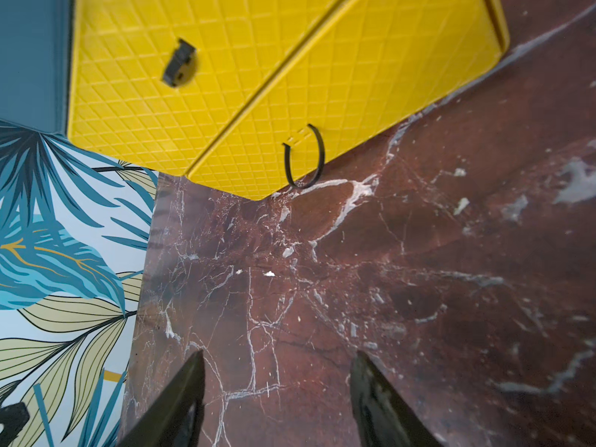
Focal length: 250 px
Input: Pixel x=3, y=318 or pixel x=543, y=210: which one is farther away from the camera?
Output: Pixel x=3, y=318.
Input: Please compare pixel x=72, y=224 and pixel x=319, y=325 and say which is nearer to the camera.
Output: Pixel x=319, y=325.
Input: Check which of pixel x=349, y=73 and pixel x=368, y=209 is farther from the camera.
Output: Pixel x=368, y=209.
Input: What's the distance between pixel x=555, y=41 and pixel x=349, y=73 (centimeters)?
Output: 8.1 cm.
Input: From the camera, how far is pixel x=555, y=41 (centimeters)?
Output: 11.0 cm.
